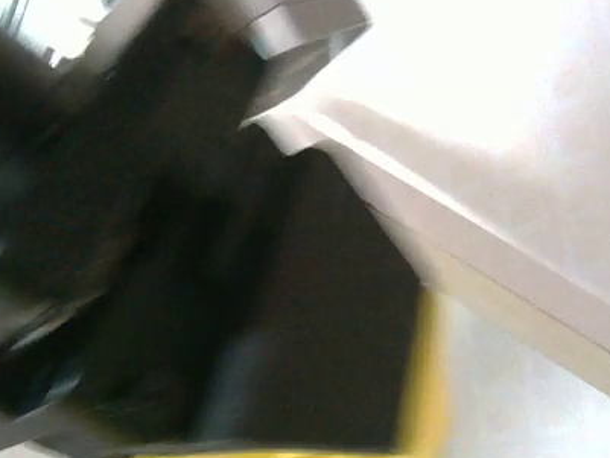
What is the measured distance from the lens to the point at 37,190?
0.206 ft

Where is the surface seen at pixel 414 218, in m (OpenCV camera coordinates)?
(0.050, -0.004, 0.283)

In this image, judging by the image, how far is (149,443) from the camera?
7.9 cm

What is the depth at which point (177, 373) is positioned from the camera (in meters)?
0.083

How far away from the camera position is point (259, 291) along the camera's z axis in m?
0.093

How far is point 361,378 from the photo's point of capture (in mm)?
95

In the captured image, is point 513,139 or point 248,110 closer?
point 248,110

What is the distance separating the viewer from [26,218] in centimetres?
6.1

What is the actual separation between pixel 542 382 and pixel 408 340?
509mm

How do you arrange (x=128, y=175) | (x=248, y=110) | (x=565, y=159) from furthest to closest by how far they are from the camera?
(x=565, y=159) → (x=248, y=110) → (x=128, y=175)

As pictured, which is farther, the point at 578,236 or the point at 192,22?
the point at 578,236

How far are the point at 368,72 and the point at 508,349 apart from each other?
0.945 feet

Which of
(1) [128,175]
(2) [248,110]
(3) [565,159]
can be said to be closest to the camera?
(1) [128,175]

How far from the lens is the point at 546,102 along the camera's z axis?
1.729ft

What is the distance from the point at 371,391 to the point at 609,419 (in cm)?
53.6

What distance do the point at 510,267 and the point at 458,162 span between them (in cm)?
29.4

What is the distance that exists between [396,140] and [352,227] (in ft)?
1.566

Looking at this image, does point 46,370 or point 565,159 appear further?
point 565,159

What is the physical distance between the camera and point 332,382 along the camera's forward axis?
3.61 inches

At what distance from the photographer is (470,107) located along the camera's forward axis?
1.795ft

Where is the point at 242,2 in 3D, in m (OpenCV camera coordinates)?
(-0.013, -0.048, 0.131)

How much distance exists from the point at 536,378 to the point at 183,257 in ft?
1.766

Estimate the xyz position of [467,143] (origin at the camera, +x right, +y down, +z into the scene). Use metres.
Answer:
(0.144, -0.075, 0.551)
